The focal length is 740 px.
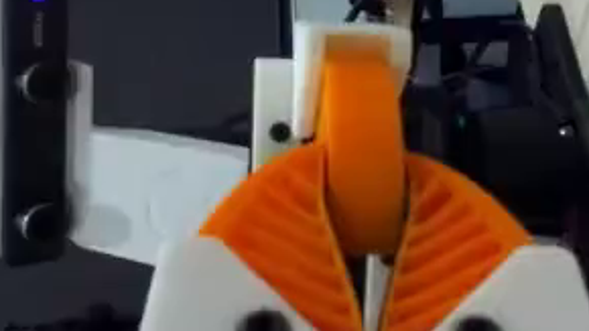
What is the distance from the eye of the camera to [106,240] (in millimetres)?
343

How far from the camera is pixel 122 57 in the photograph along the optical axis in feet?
7.506

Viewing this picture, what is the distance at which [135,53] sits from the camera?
7.522 ft

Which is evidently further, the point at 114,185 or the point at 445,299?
the point at 114,185

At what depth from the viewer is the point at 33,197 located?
13.54 inches

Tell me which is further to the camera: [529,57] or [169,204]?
[529,57]

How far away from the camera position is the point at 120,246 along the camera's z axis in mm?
341

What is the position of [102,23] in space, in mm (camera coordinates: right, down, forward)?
(-587, -440, 2321)

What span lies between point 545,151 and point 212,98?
1.877 meters

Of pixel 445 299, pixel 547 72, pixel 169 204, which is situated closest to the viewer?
pixel 445 299

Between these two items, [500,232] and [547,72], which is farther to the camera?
[547,72]

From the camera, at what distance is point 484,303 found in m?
0.139

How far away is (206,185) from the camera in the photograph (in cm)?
31.8

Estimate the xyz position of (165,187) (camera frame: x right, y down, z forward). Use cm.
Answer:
(-5.5, 0.9, 32.7)

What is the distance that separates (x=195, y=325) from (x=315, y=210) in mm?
42

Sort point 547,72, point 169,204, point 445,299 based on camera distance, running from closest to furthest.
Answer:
1. point 445,299
2. point 169,204
3. point 547,72

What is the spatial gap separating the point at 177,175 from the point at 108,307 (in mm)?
1642

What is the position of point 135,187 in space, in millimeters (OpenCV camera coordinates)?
(-70, 10, 334)

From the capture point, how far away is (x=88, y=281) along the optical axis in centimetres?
194.7

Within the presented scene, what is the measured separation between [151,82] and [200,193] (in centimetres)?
200.3

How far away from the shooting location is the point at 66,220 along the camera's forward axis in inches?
13.71

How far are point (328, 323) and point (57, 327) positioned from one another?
176.9 centimetres
